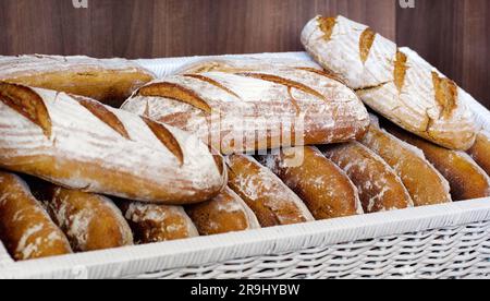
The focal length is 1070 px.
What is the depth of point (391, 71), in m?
1.44
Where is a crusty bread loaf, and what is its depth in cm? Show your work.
Pixel: (255, 108)
Endpoints: (124, 104), (366, 112)
Apparent size = sqrt((366 - 124)**2 + (112 - 104)**2) = 242 px
Actual size ~ 29.7 cm
Distance = focal length * actual size / apparent size = 1070 * 29.7 / 242 = 131.3 cm
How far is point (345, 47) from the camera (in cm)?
147.2
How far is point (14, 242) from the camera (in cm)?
108.8
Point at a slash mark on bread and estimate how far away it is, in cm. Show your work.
Pixel: (283, 83)
Endpoints: (237, 73), (323, 96)
Apparent size = sqrt((323 - 237)**2 + (96 - 73)**2) = 89 px
Actual size ~ 11.2 cm
Distance = focal length * actual size / apparent size = 1070 * 11.2 / 89 = 134.7 cm
